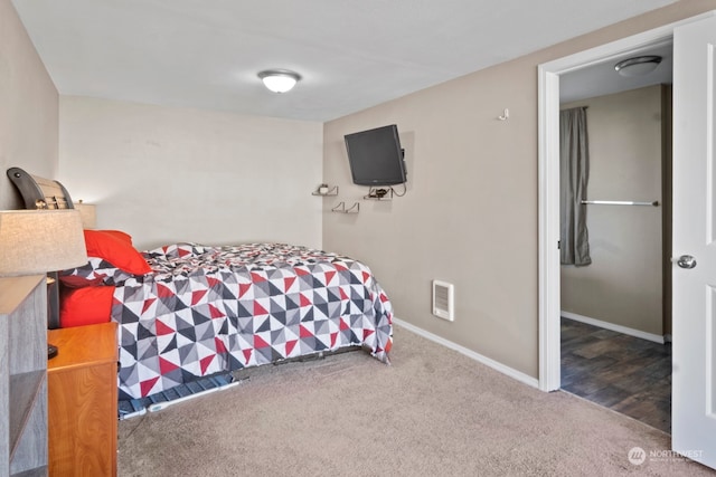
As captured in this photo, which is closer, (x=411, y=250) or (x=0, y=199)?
(x=0, y=199)

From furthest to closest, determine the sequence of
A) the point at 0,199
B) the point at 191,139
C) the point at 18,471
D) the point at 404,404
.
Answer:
the point at 191,139, the point at 404,404, the point at 0,199, the point at 18,471

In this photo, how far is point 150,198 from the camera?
14.6ft

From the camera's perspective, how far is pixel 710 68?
192cm

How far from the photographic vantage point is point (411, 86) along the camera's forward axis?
368 cm

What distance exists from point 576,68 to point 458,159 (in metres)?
1.06

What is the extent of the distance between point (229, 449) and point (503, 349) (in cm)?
196

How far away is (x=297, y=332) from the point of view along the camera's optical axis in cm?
297

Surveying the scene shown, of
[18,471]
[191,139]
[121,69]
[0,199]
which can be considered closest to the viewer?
[18,471]

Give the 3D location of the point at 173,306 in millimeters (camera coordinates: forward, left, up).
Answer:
(2594, 1108, -411)

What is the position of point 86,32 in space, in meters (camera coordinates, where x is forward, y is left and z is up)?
(2.54, 1.60, 1.22)

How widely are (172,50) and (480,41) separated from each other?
1.97 meters

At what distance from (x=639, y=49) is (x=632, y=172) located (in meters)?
1.94

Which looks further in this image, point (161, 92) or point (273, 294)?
point (161, 92)

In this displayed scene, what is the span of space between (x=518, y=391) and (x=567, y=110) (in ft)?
9.76

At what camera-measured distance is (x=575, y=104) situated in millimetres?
4324

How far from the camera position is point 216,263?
3273mm

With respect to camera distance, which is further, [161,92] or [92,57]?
[161,92]

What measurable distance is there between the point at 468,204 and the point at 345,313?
1270mm

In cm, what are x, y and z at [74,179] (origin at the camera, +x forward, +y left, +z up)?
(409, 269, 56)

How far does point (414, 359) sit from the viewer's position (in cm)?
329

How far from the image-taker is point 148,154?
4.43 m

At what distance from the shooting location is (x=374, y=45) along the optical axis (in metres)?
2.70
